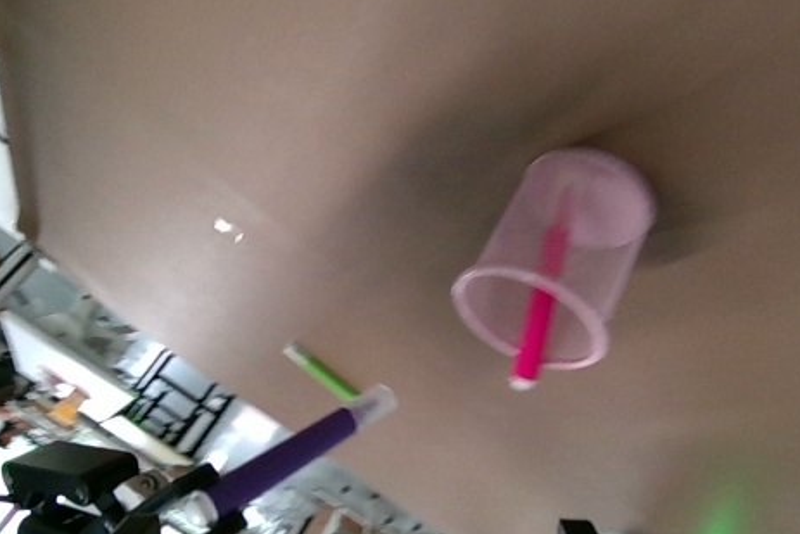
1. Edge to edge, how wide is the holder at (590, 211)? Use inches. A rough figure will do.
3 in.
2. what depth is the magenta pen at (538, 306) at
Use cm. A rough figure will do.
37 cm.
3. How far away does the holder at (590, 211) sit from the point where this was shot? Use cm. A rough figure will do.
38 cm.
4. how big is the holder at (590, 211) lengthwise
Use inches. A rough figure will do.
5 in.
